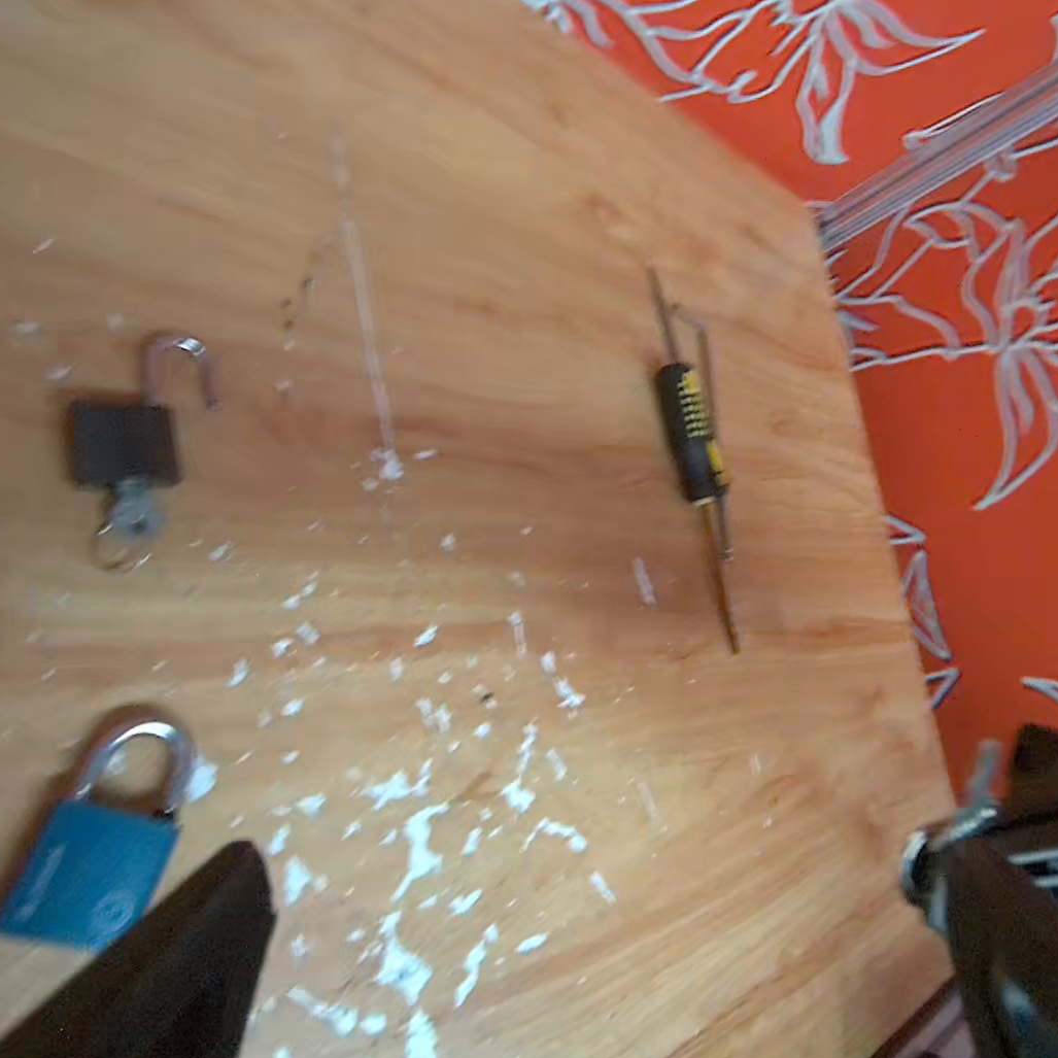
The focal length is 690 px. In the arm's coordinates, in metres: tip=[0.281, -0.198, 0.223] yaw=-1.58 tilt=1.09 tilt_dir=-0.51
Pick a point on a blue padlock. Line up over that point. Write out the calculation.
Blue padlock: at (94, 869)
Where the gripper would land: (165, 847)
Offset right in the image ≈ -0.022 m
Offset up in the image ≈ -0.004 m
Image right, in the arm's axes = (cos(yaw), sin(yaw)) = (cos(-1.58), sin(-1.58)) = (-0.009, -1.000)
Image up, in the arm's axes = (-sin(yaw), cos(yaw)) = (1.000, -0.009)
Move = offset right * image right + offset up * image up = -0.022 * (-0.009, -1.000) + (-0.004) * (1.000, -0.009) = (-0.004, 0.022) m
Target = tip + move = (0.281, -0.198) + (-0.004, 0.022) = (0.277, -0.176) m
Distance to move = sqrt((-0.004)^2 + 0.022^2) = 0.022 m
Already lined up (within 0.02 m)? 0.022 >= 0.02, so no
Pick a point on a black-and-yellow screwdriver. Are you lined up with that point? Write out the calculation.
Black-and-yellow screwdriver: at (678, 384)
Where the gripper would land: (165, 847)
Offset right in the image ≈ 0.249 m
Offset up in the image ≈ 0.263 m
Image right, in the arm's axes = (cos(yaw), sin(yaw)) = (cos(-1.58), sin(-1.58)) = (-0.009, -1.000)
Image up, in the arm's axes = (-sin(yaw), cos(yaw)) = (1.000, -0.009)
Move = offset right * image right + offset up * image up = 0.249 * (-0.009, -1.000) + 0.263 * (1.000, -0.009) = (0.261, -0.251) m
Target = tip + move = (0.281, -0.198) + (0.261, -0.251) = (0.542, -0.449) m
Distance to move = sqrt(0.261^2 + (-0.251)^2) = 0.362 m
Lined up (within 0.02 m)? 0.362 >= 0.02, so no
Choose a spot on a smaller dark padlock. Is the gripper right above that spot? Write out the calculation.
Smaller dark padlock: at (122, 436)
Where the gripper would land: (165, 847)
Offset right in the image ≈ -0.046 m
Offset up in the image ≈ 0.127 m
Image right, in the arm's axes = (cos(yaw), sin(yaw)) = (cos(-1.58), sin(-1.58)) = (-0.009, -1.000)
Image up, in the arm's axes = (-sin(yaw), cos(yaw)) = (1.000, -0.009)
Move = offset right * image right + offset up * image up = -0.046 * (-0.009, -1.000) + 0.127 * (1.000, -0.009) = (0.127, 0.045) m
Target = tip + move = (0.281, -0.198) + (0.127, 0.045) = (0.408, -0.153) m
Distance to move = sqrt(0.127^2 + 0.045^2) = 0.135 m
Lined up (within 0.02 m)? 0.135 >= 0.02, so no
